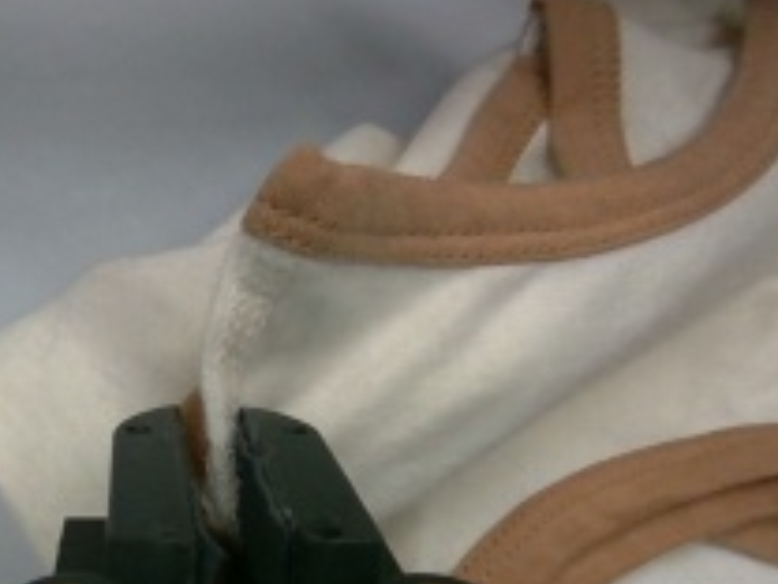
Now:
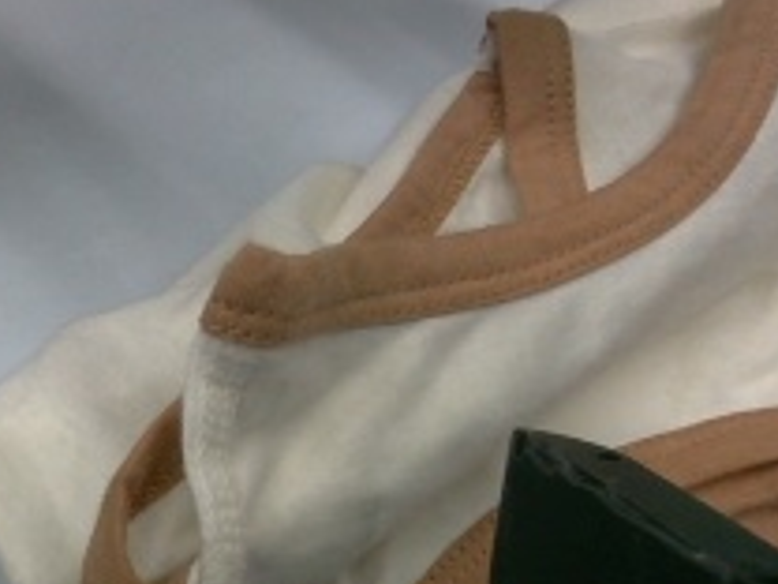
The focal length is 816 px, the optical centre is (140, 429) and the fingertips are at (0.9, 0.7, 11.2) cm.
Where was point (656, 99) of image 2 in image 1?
[698, 86]
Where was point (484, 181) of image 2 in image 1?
[530, 160]
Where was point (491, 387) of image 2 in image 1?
[539, 345]
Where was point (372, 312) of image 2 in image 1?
[424, 252]
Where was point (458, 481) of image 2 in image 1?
[494, 443]
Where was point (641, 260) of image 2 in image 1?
[696, 233]
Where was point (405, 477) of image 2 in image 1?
[438, 428]
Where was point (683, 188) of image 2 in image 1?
[735, 168]
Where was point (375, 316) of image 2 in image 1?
[427, 256]
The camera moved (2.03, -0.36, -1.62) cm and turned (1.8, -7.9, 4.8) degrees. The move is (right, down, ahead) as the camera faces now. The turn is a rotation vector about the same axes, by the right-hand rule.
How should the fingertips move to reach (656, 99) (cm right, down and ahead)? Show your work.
Match in image 1: (698, 86)
Lens distortion: small
Without the rotation = (698, 86) rotated by (-1.8, 7.9, -4.8) degrees = (837, 25)
Parallax in x = 837 - 656 = 181 px
Pixels from centre = 837 - 140 = 697 px
Depth = (focal length × move right - pixels from centre × move ahead) / parallax = (816 × 2.03 - 697 × (-1.62)) / 181 = (1656.48 - (-1129.14)) / 181 = 2785.62 / 181 = 15.4 cm
Right of the camera = (x - centre x) × depth / focal length = (656 - 140) × 15.4 / 816 = 9.7 cm
Down from the camera = (y - centre y) × depth / focal length = (99 - 429) × 15.4 / 816 = -6.2 cm
Offset = (right, down, depth) - fingertips = (9.7, -6.2, 15.4) - (0.9, 0.7, 11.2) = (8.8, -6.9, 4.2) cm
Between the fingers? no
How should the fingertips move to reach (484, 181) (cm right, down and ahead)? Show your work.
Match in image 1: (530, 160)
Lens distortion: small
Without the rotation = (530, 160) rotated by (-1.8, 7.9, -4.8) degrees = (648, 130)
Parallax in x = 648 - 484 = 164 px
Pixels from centre = 648 - 140 = 508 px
Depth = (focal length × move right - pixels from centre × move ahead) / parallax = (816 × 2.03 - 508 × (-1.62)) / 164 = (1656.48 - (-822.96)) / 164 = 2479.44 / 164 = 15.1 cm
Right of the camera = (x - centre x) × depth / focal length = (484 - 140) × 15.1 / 816 = 6.4 cm
Down from the camera = (y - centre y) × depth / focal length = (181 - 429) × 15.1 / 816 = -4.6 cm
Offset = (right, down, depth) - fingertips = (6.4, -4.6, 15.1) - (0.9, 0.7, 11.2) = (5.5, -5.3, 3.9) cm
Between the fingers? no
